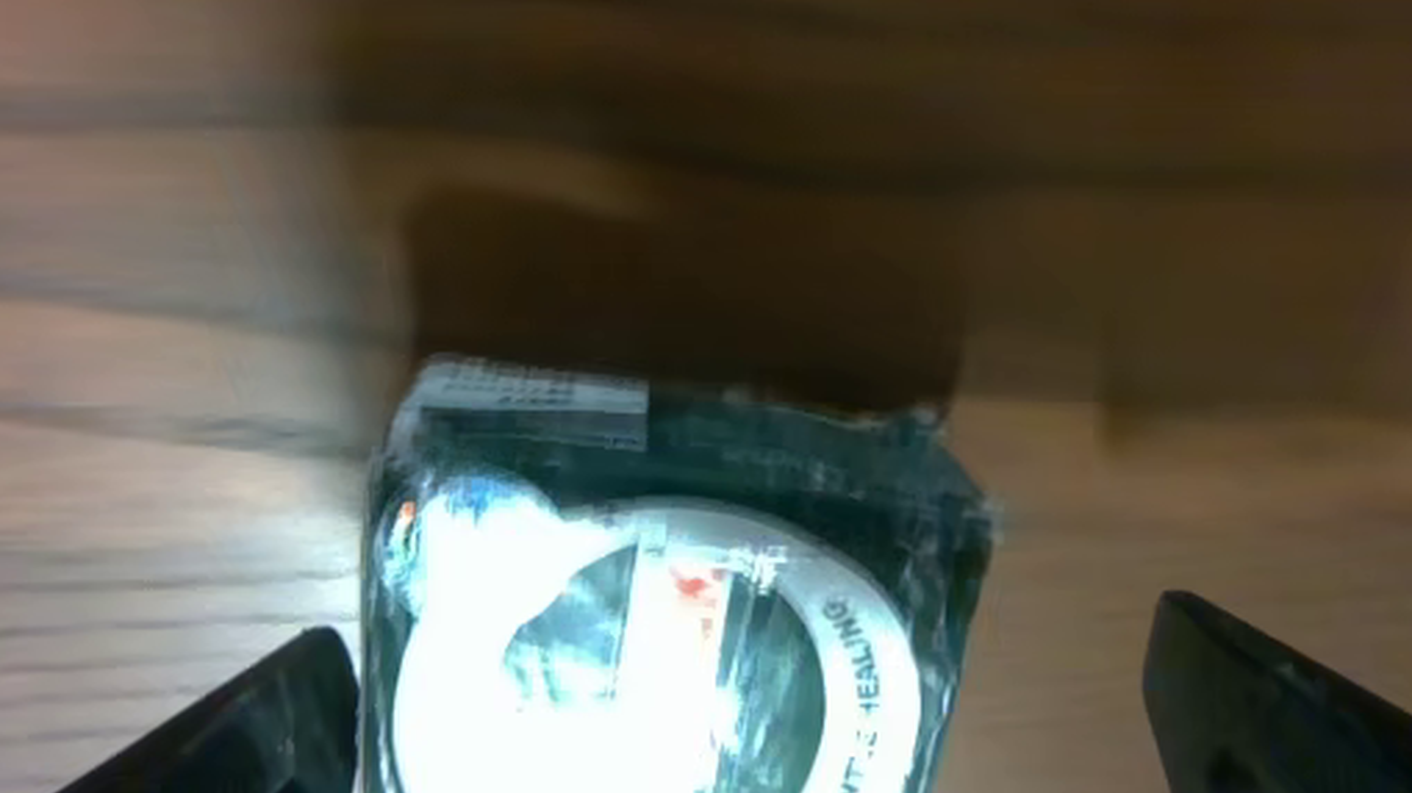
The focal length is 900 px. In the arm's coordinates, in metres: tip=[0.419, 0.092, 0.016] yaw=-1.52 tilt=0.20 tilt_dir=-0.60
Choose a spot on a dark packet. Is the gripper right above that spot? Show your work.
Dark packet: at (681, 594)
Spot straight below the gripper: (728, 695)
Offset right in the picture ≈ -0.005 m
Offset up in the picture ≈ 0.018 m
Picture right, in the arm's axes = (cos(yaw), sin(yaw)) = (cos(-1.52), sin(-1.52)) = (0.051, -0.999)
Picture up, in the arm's axes = (-sin(yaw), cos(yaw)) = (0.999, 0.051)
Move = offset right × picture right + offset up × picture up = -0.005 × (0.051, -0.999) + 0.018 × (0.999, 0.051) = (0.018, 0.006) m
Target = tip + move = (0.419, 0.092) + (0.018, 0.006) = (0.437, 0.098) m
Length of the move = √(0.018² + 0.006²) = 0.019 m
Lined up (within 0.02 m)? 0.019 < 0.02, so yes
